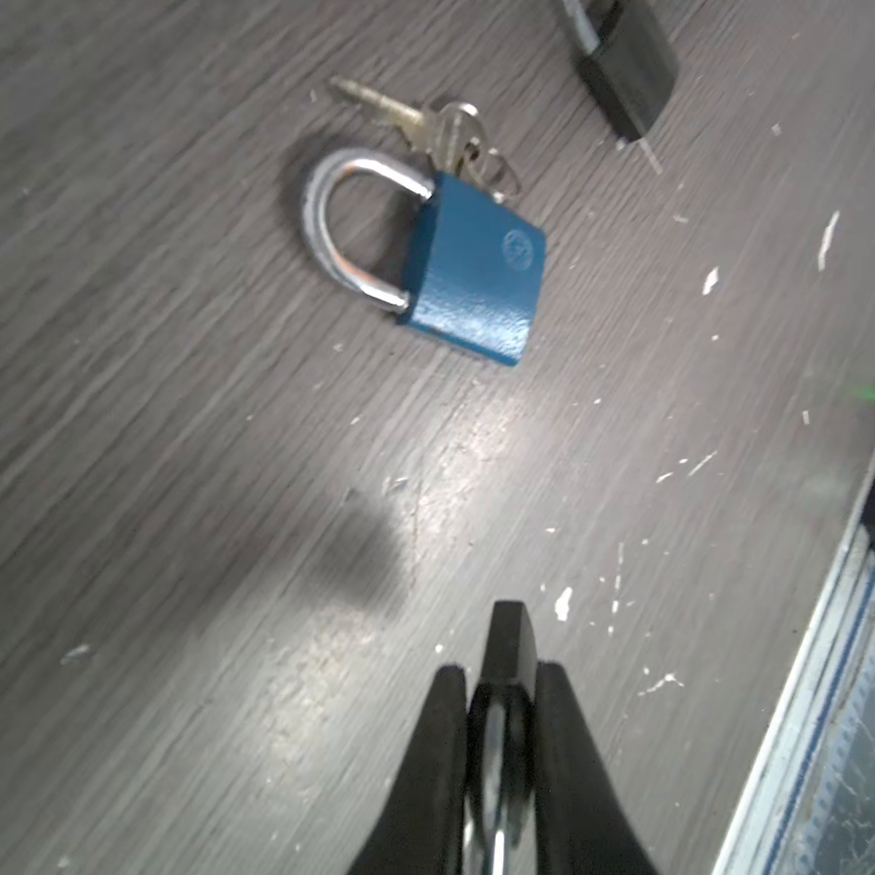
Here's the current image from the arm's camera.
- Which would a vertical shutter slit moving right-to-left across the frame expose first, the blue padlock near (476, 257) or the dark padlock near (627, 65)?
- the dark padlock
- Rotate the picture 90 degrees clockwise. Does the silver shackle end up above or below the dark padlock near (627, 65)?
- above
